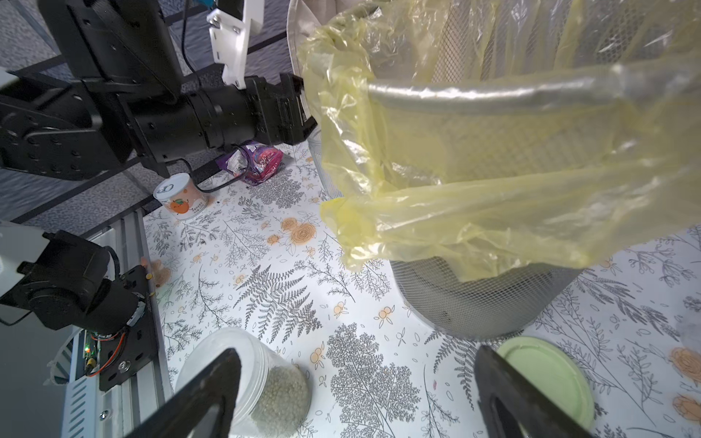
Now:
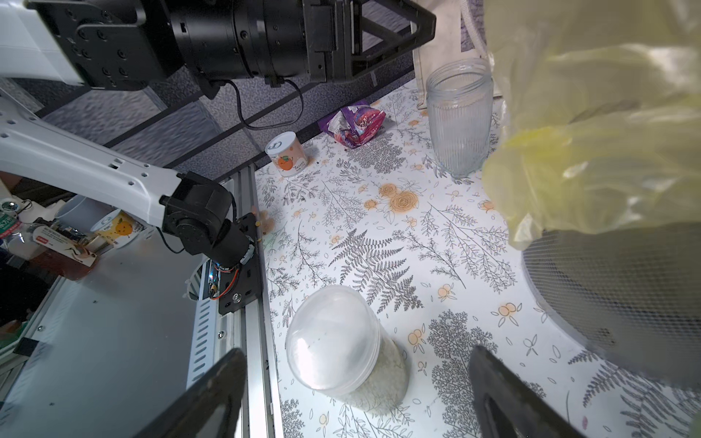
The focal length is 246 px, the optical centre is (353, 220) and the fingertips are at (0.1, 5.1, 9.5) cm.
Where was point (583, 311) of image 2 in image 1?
[431, 302]
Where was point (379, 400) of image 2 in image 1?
[286, 423]
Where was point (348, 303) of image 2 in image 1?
[236, 343]
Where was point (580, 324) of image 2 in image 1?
[430, 312]
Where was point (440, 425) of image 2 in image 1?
[338, 426]
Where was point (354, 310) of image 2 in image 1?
[242, 348]
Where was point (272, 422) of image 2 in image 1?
out of view
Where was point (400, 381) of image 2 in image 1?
[302, 399]
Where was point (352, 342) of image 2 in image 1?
[244, 380]
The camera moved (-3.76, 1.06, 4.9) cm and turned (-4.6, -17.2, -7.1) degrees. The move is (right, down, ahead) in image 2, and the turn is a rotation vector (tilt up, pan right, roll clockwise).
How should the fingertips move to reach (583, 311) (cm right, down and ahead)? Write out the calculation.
Same point in image 1: (431, 302)
Lens distortion: small
Corrected for the turn = (431, 302) rotated by (4.6, 17.2, 7.1) degrees = (508, 306)
Parallax in x = 508 - 583 = -75 px
Pixels from centre = 508 - 353 = 155 px
Depth = (focal length × move right - pixels from centre × move ahead) / parallax = (246 × (-3.76) - 155 × 4.9) / (-75) = (-924.96 - 759.5) / (-75) = -1684.46 / (-75) = 22.5 cm
Right of the camera ≈ 21.1 cm
Down from the camera ≈ 7.8 cm
Offset = (right, down, depth) - fingertips = (21.1, 7.8, 22.5) - (0.1, 5.1, 9.5) = (21.0, 2.7, 13.0) cm
Between the fingers? no
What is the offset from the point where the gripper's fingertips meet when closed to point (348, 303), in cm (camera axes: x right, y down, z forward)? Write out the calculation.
Same point in image 1: (236, 343)
Lens distortion: small
Corrected for the turn = (236, 343) rotated by (4.6, 17.2, 7.1) degrees = (308, 300)
Parallax in x = 308 - 348 = -40 px
Pixels from centre = 308 - 353 = -45 px
Depth = (focal length × move right - pixels from centre × move ahead) / parallax = (246 × (-3.76) - (-45) × 4.9) / (-40) = (-924.96 - (-220.5)) / (-40) = -704.46 / (-40) = 17.6 cm
Right of the camera ≈ -0.4 cm
Down from the camera ≈ 5.5 cm
Offset = (right, down, depth) - fingertips = (-0.4, 5.5, 17.6) - (0.1, 5.1, 9.5) = (-0.5, 0.4, 8.1) cm
Between the fingers? no
